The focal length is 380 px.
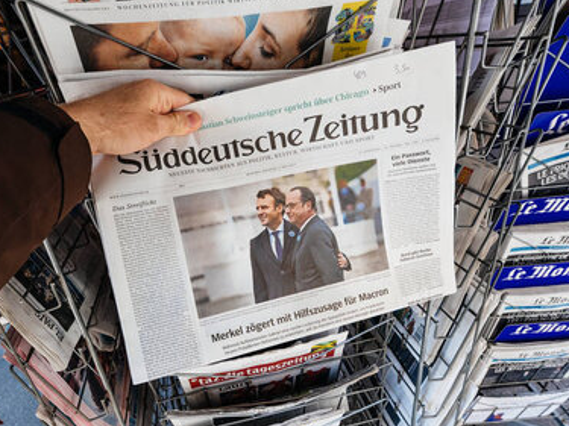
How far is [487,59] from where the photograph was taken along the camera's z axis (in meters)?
0.53

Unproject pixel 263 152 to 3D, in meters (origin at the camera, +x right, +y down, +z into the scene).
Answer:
(-0.03, -0.07, 0.42)

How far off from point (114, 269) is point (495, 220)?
1.64 ft

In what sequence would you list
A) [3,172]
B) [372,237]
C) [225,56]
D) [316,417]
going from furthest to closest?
[316,417] → [372,237] → [225,56] → [3,172]

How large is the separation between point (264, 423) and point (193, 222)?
1.44 ft

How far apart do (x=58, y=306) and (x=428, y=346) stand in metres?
0.57

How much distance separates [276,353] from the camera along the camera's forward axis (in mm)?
507

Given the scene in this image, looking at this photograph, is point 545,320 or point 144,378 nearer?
point 144,378

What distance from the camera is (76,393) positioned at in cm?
46

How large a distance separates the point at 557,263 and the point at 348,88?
485mm

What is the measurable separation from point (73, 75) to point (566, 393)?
1.08m

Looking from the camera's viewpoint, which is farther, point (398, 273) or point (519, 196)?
point (519, 196)

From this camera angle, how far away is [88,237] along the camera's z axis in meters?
0.52

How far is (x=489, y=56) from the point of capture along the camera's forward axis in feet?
1.76

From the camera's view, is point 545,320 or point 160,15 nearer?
point 160,15

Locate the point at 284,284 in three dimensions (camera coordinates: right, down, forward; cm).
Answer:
(0, 9, 46)

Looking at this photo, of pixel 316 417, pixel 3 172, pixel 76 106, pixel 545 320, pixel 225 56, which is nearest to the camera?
pixel 3 172

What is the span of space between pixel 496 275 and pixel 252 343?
400 millimetres

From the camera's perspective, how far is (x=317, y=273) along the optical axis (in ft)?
1.55

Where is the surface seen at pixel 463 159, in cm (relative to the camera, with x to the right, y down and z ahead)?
(25, -7, 57)

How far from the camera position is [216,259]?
43cm

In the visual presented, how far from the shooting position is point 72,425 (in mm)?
484

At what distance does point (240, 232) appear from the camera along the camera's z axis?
0.43 meters
